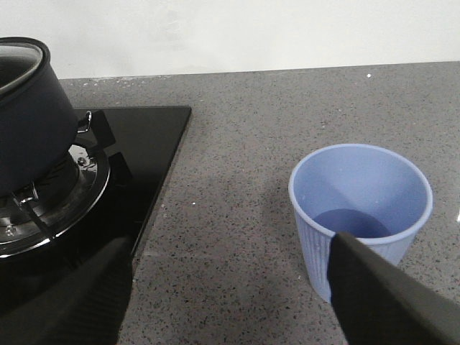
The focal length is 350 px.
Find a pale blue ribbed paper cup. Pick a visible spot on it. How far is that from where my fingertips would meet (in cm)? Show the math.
Where the fingertips would meet: at (234, 260), depth ≈ 11.7 cm
Pale blue ribbed paper cup: at (353, 179), depth ≈ 25.9 cm
Ahead = object depth − fingertip depth = 25.9 − 11.7 = 14.2 cm
Right of the fingertips ≈ 8.8 cm
Down from the fingertips ≈ -2.1 cm
Total distance = √(ahead² + right² + down²) = √(14.2² + 8.8² + (-2.1)²) = 16.8 cm
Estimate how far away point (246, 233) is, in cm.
32.7
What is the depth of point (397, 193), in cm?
23.6
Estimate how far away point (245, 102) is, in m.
0.481
